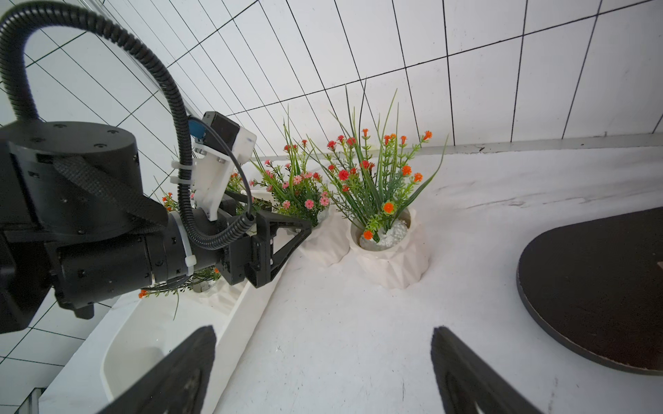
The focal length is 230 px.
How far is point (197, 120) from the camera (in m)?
0.196
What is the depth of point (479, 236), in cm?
28.7
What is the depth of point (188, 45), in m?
0.530
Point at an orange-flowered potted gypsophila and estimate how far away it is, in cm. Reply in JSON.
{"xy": [378, 184], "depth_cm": 24.1}
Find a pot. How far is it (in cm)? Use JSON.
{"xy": [394, 266], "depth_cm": 25.8}
